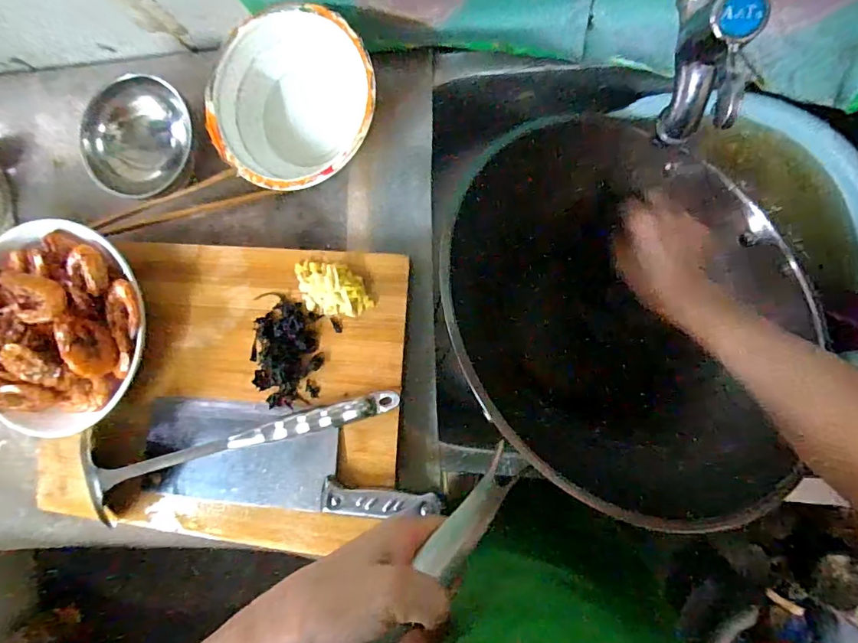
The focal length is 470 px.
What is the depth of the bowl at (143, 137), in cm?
44.9
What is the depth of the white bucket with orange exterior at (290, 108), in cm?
42.2
